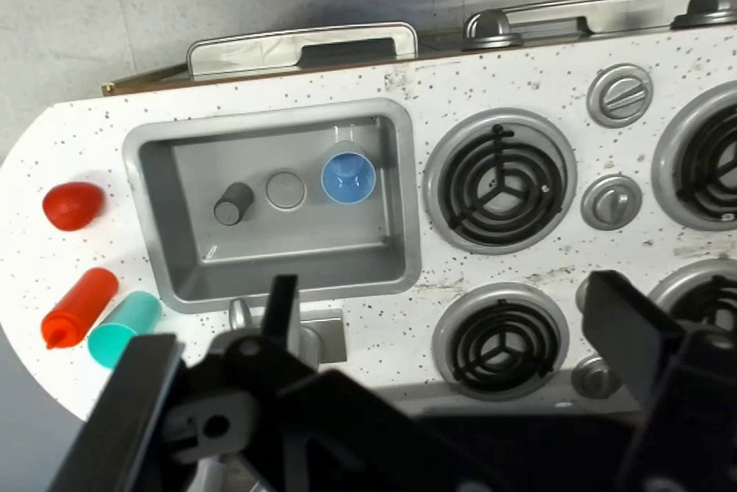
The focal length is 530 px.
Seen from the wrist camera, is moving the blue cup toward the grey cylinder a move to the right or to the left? left
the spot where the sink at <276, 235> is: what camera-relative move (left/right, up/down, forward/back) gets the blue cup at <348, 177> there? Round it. left 8 cm / down 5 cm / forward 9 cm
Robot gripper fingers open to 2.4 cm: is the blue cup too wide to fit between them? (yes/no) yes
